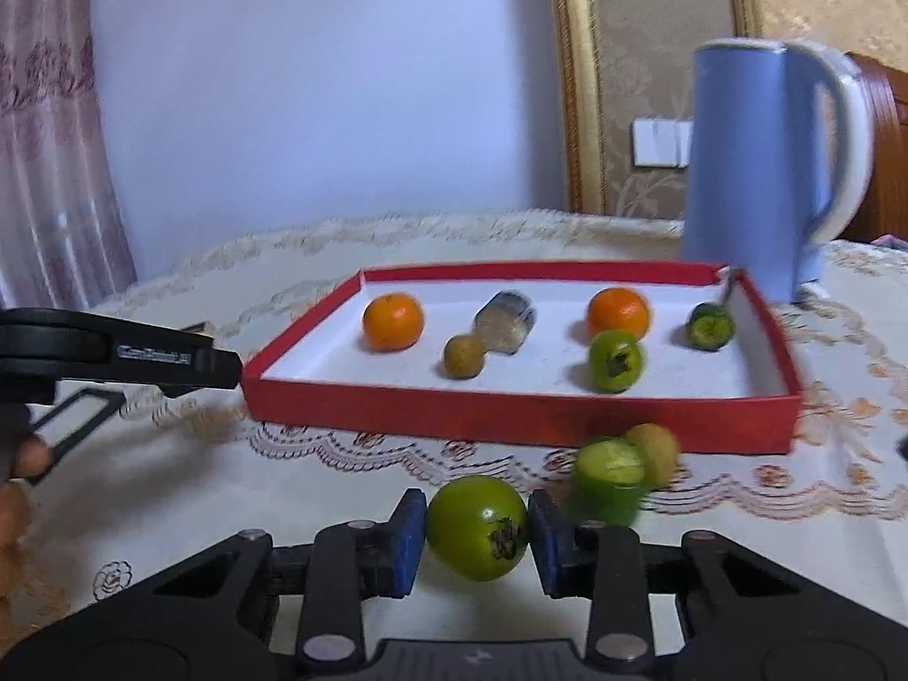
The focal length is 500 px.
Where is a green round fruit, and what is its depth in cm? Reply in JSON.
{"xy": [477, 528], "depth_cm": 12.8}
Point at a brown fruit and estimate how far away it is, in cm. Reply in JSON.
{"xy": [656, 450], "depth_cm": 20.0}
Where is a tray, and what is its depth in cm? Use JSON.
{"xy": [516, 415], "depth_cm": 23.7}
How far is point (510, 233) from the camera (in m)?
0.614
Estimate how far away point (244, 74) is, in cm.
92.0
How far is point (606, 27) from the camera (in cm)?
73.3
